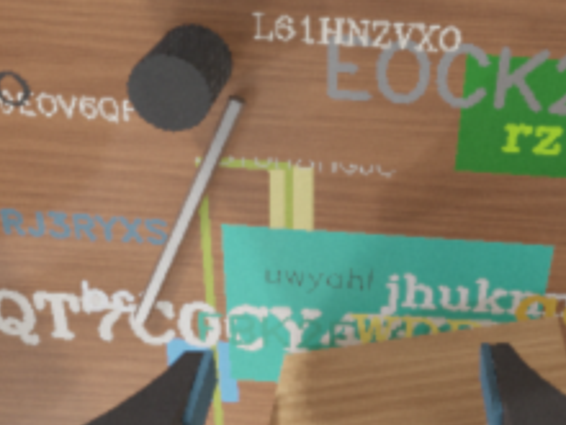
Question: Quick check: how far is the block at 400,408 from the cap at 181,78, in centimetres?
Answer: Close to 9.9 centimetres.

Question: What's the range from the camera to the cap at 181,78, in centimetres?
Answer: The cap at 181,78 sits about 15.7 centimetres away.

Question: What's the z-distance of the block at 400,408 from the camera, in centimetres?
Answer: It's about 19.0 centimetres away.

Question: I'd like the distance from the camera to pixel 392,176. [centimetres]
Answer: Around 18.5 centimetres.

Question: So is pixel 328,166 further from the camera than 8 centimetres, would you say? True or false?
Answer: true

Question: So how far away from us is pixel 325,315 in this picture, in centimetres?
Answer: I'd estimate 21.2 centimetres.

